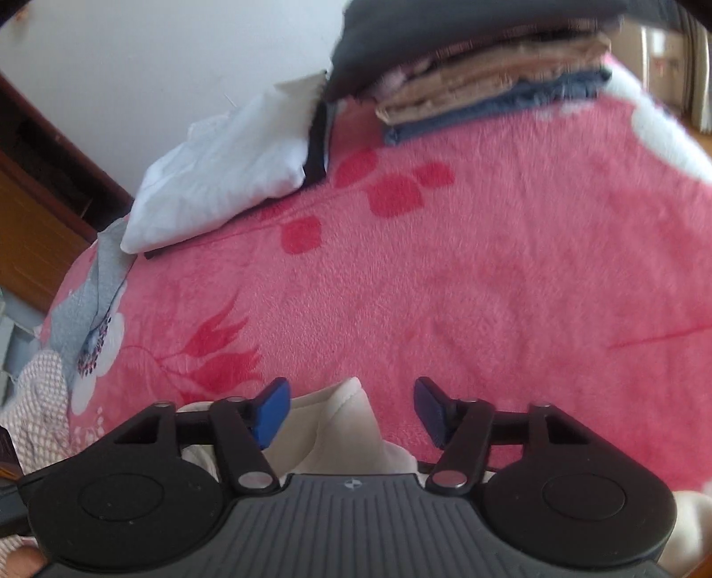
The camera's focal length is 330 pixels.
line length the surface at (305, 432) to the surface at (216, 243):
9.3 inches
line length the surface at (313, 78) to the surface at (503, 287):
13.1 inches
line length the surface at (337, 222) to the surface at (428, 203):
2.8 inches
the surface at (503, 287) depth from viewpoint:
6.5 inches
